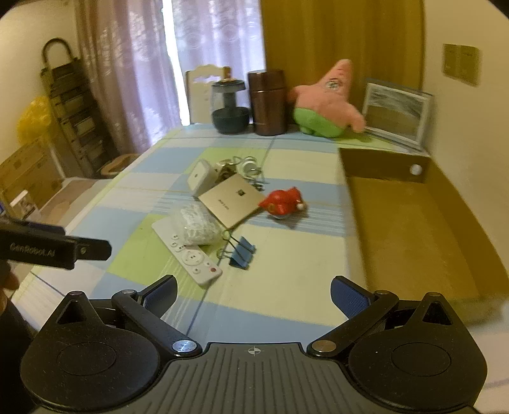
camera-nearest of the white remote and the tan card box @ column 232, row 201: The white remote.
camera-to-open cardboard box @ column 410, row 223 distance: 33.5 cm.
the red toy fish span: 6.6 cm.
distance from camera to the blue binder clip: 32.3 cm.
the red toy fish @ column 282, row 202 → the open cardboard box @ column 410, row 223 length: 22.3 cm.
